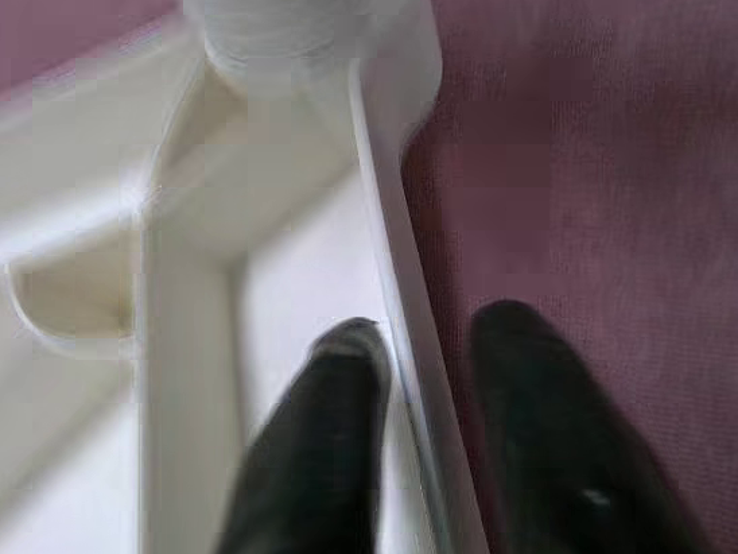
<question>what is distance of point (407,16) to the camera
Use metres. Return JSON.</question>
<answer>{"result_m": 0.130}</answer>
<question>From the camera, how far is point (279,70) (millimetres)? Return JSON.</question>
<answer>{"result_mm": 129}</answer>
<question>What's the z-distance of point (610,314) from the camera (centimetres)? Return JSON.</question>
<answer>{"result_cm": 12.4}</answer>
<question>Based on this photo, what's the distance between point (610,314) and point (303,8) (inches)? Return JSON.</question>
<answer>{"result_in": 3.8}</answer>
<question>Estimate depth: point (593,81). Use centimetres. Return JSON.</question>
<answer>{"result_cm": 15.0}</answer>
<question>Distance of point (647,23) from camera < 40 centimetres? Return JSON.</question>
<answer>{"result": true}</answer>
